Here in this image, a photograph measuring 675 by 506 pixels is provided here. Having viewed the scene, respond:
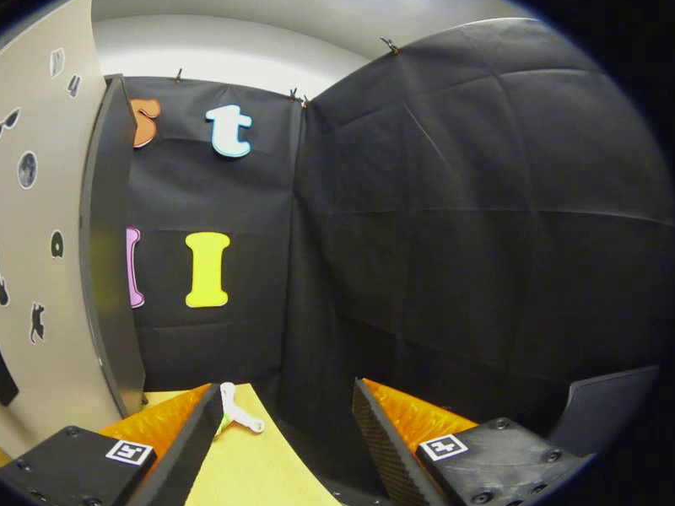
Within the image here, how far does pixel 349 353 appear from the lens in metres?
0.895

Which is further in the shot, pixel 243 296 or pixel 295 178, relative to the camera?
pixel 295 178

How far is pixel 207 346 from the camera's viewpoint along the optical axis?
3.154 ft

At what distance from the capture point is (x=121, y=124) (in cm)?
39.7

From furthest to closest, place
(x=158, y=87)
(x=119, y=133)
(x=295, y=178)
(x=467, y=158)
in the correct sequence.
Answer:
(x=295, y=178), (x=158, y=87), (x=467, y=158), (x=119, y=133)

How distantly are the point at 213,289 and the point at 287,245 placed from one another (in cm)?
39.0

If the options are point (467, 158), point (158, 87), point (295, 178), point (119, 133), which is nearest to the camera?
point (119, 133)

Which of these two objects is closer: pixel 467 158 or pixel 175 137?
pixel 467 158

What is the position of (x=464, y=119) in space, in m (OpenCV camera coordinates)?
(0.336, -0.372, 0.550)

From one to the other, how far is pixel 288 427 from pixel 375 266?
1.124m

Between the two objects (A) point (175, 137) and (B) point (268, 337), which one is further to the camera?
(B) point (268, 337)

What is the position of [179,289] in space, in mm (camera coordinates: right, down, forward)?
(-586, 155, 880)

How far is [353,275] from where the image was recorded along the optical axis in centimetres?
89.1

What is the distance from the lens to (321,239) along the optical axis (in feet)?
3.423

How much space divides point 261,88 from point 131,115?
2.632 feet

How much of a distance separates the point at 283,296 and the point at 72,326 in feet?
3.150

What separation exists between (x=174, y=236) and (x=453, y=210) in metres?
0.907

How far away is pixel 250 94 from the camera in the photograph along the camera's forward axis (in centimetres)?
101.9

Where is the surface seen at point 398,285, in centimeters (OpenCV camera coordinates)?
(17.2, 9.9, 73.7)

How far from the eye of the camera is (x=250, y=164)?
1043 millimetres

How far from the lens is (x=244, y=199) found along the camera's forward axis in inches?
40.77

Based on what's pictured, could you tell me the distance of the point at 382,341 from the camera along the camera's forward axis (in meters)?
0.775

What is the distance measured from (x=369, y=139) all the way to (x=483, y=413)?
3.120 feet
